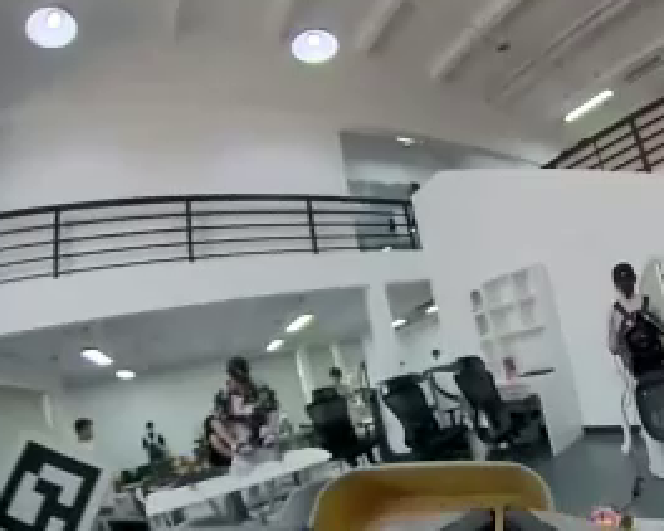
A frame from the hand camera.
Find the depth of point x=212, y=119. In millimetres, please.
5294 millimetres.
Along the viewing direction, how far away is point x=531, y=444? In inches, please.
129.7 inches.
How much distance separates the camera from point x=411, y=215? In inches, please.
230.8 inches.
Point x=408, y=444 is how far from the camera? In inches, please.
135.1 inches.
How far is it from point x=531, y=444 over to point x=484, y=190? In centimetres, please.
298.0 centimetres.
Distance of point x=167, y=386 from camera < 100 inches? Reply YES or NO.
NO.
